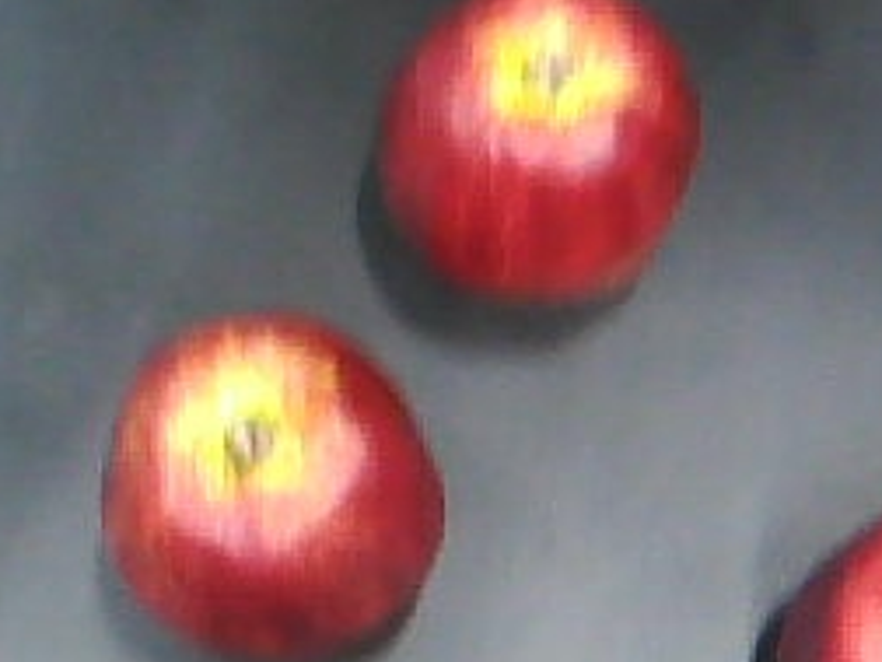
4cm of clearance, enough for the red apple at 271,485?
No.

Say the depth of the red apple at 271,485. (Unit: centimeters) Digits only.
33.9

